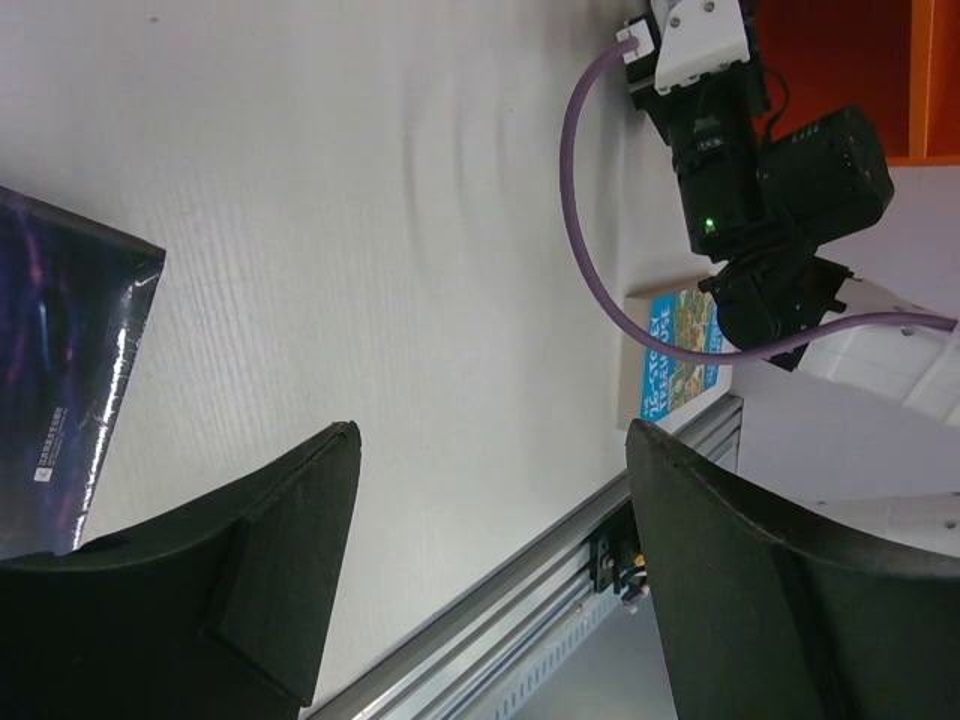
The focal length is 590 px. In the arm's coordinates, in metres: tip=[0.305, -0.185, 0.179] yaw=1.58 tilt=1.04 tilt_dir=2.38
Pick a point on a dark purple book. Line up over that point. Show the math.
Dark purple book: pixel (78, 281)
Where the gripper would land: (207, 356)
Error right in the image: about -0.053 m
Error up in the image: about 0.037 m
Image right, in the arm's axes = (cos(yaw), sin(yaw)) = (cos(1.58), sin(1.58)) = (-0.009, 1.000)
Image up, in the arm's axes = (-sin(yaw), cos(yaw)) = (-1.000, -0.009)
Move = error right * image right + error up * image up = -0.053 * (-0.009, 1.000) + 0.037 * (-1.000, -0.009) = (-0.037, -0.053) m
Target = tip + move = (0.305, -0.185) + (-0.037, -0.053) = (0.268, -0.238) m
Distance to move = sqrt((-0.037)^2 + (-0.053)^2) = 0.065 m
Lined up before moving (within 0.02 m)? 0.065 >= 0.02, so no
